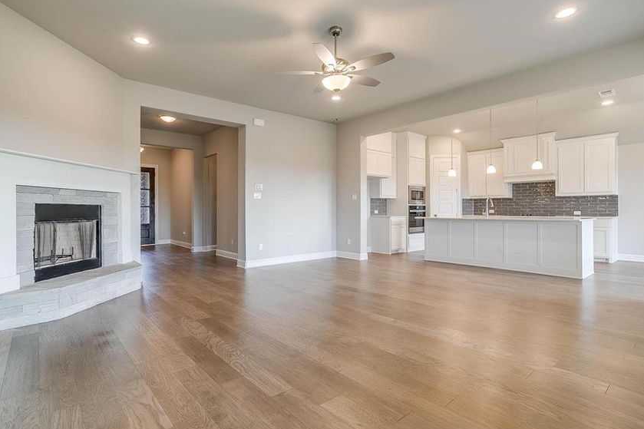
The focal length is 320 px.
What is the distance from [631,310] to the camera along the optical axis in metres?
3.39

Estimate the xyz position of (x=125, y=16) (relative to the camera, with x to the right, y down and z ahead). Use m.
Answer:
(-1.92, -1.93, 3.17)

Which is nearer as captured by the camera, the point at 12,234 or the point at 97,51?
the point at 12,234

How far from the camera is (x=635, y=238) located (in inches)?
269

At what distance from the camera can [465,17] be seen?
3206 millimetres

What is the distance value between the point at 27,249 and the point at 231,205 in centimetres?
421

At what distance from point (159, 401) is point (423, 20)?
3822mm

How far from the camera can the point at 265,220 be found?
20.6ft

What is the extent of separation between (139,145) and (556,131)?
27.7 feet

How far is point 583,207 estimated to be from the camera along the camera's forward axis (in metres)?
7.51

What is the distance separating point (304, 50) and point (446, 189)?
20.7ft

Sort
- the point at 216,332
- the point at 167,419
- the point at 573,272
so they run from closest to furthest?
the point at 167,419, the point at 216,332, the point at 573,272

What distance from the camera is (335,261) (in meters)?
6.73

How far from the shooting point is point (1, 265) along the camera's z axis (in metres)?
2.86

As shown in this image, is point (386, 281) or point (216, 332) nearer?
point (216, 332)

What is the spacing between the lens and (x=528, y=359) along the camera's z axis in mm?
2299

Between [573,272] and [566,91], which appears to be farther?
[573,272]

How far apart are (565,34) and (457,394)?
3871 millimetres

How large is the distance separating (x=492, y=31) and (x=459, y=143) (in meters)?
5.73

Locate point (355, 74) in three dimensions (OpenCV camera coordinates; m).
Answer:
(0.41, -1.75, 4.10)

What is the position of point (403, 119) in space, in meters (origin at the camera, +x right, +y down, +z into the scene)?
(1.48, -1.73, 5.94)

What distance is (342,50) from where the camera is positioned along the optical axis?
3.85 m

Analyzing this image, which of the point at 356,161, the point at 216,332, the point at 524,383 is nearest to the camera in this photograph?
the point at 524,383
